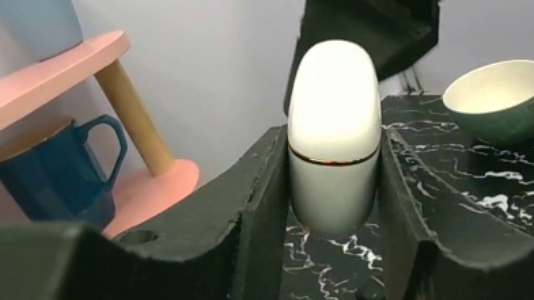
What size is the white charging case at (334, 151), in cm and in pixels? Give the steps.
Real size ~ 5.0 cm
Edges: (334, 40), (334, 236)
Apparent size = 236 - 40 = 196 px
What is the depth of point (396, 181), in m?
0.104
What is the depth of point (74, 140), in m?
0.502
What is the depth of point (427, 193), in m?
0.097
